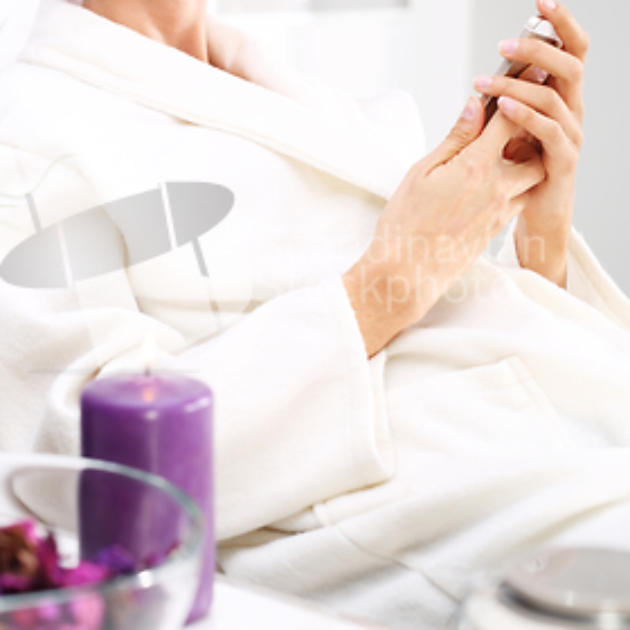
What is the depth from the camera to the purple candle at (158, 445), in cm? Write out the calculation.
Edge pixels: (191, 377), (189, 622)
Actual span parallel to the image plane ≈ 13.9 cm
Span in the image = √((191 − 189)² + (622 − 377)²) = 245 px
Focal length ≈ 1210 px
Distance from the camera = focal length × actual span ÷ span in the image = 1210 × 13.9 ÷ 245 = 68.6 cm
